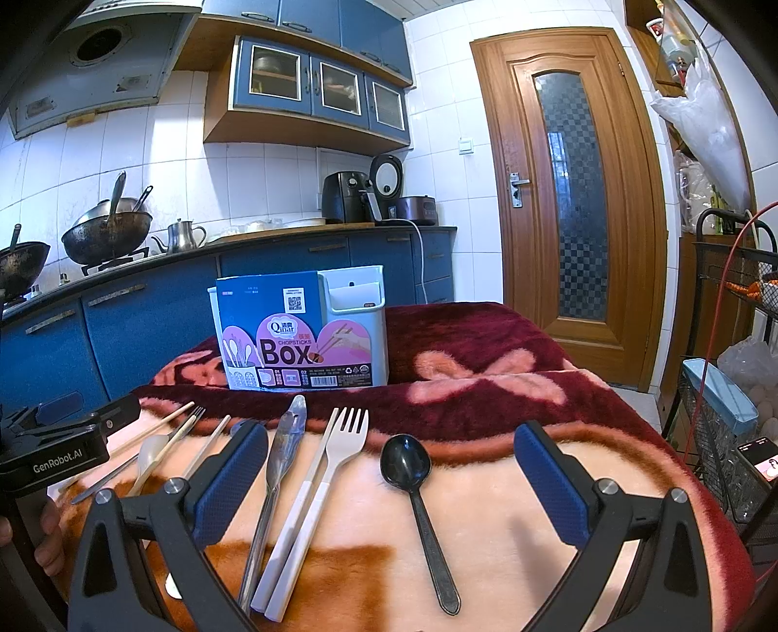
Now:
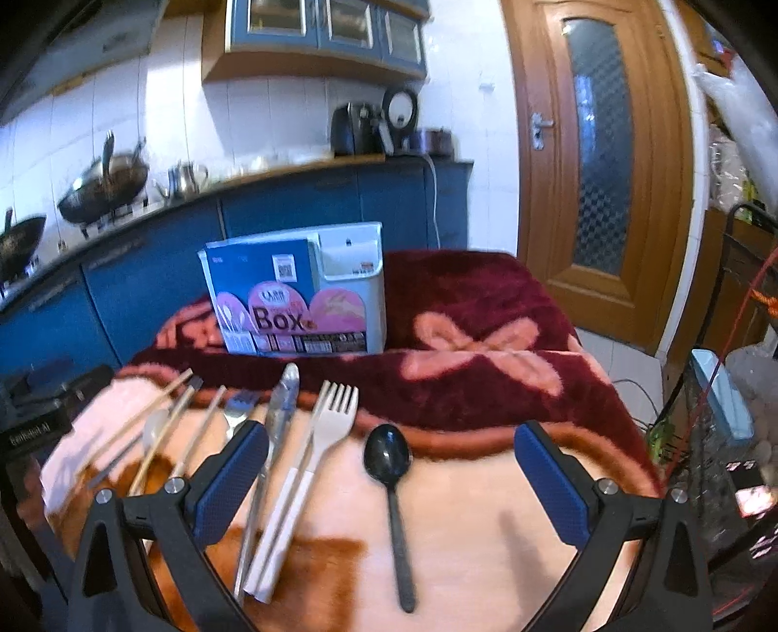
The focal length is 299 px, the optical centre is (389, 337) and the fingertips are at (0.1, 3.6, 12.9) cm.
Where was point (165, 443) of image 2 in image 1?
[164, 464]
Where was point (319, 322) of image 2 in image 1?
[325, 355]
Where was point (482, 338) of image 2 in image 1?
[481, 370]
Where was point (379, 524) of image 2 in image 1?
[405, 528]
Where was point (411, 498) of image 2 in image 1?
[435, 501]
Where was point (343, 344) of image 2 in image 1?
[348, 377]
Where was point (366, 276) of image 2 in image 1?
[371, 308]
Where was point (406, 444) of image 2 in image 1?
[424, 450]
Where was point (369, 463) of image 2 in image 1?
[387, 471]
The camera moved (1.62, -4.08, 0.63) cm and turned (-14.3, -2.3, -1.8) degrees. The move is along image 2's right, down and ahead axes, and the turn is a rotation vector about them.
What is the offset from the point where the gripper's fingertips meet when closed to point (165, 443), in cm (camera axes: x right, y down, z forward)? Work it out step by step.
Match in image 1: (164, 464)
Lens distortion: large, but it has little effect on this depth
Corrected for the turn = (164, 464) rotated by (14.3, 2.3, 1.8) degrees = (194, 374)
Shift in y = 374 - 443 = -69 px
Pixels from centre = 374 - 337 = 37 px
Depth = (focal length · move down - pixels from centre · move ahead) / shift = (299 · (-4.08) - 37 · 0.63) / (-69) = (-1219.92 - 23.31) / (-69) = -1243.23 / (-69) = 18.0 cm
Right of the camera ≈ -18.2 cm
Down from the camera ≈ 8.6 cm
Offset = (right, down, depth) - fingertips = (-18.2, 8.6, 18.0) - (0.1, 3.6, 12.9) = (-18.3, 5.0, 5.1) cm
Between the fingers? no
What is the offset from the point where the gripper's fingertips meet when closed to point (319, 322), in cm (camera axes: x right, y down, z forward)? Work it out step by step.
Match in image 1: (325, 355)
Lens distortion: small
Corrected for the turn = (325, 355) rotated by (14.3, 2.3, 1.8) degrees = (337, 278)
Shift in y = 278 - 322 = -44 px
Pixels from centre = 278 - 337 = -59 px
Depth = (focal length · move down - pixels from centre · move ahead) / shift = (299 · (-4.08) - (-59) · 0.63) / (-44) = (-1219.92 - (-37.17)) / (-44) = -1182.75 / (-44) = 26.9 cm
Right of the camera ≈ -6.5 cm
Down from the camera ≈ -1.4 cm
Offset = (right, down, depth) - fingertips = (-6.5, -1.4, 26.9) - (0.1, 3.6, 12.9) = (-6.6, -5.0, 14.0) cm
Between the fingers? no
